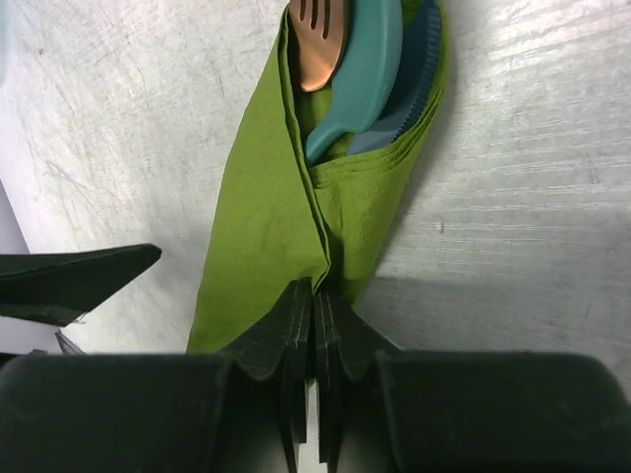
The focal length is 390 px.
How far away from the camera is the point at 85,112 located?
26.8 centimetres

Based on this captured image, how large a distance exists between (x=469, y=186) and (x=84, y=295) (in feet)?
0.702

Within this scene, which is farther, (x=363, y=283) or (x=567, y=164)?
(x=363, y=283)

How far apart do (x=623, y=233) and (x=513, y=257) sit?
0.024 metres

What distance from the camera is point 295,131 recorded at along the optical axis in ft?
0.417

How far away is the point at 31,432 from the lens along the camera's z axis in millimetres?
29

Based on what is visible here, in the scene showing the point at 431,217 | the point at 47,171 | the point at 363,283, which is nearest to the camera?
the point at 431,217

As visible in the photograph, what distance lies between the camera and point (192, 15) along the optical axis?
0.157m

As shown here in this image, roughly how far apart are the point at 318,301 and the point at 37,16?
0.304m

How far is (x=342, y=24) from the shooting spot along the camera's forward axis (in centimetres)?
10.3

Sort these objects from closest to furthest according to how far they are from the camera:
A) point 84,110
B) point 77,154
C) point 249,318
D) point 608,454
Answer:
point 608,454
point 249,318
point 84,110
point 77,154

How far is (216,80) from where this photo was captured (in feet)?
0.524

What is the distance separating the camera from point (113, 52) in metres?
0.213

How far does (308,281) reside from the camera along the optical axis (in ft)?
0.452

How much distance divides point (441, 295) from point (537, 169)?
0.046 m

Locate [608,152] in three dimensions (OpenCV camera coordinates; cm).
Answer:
(6.1, -1.7, 8.0)

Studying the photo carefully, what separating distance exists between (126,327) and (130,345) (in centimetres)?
2.2

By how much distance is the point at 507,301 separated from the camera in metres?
0.105

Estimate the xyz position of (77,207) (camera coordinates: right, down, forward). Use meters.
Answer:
(-0.217, -0.026, 0.352)

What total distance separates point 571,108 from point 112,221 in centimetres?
30.5

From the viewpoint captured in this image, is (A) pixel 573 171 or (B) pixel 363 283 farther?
(B) pixel 363 283

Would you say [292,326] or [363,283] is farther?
[363,283]

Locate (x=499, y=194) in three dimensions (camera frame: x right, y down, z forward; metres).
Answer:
(0.046, -0.010, 0.098)
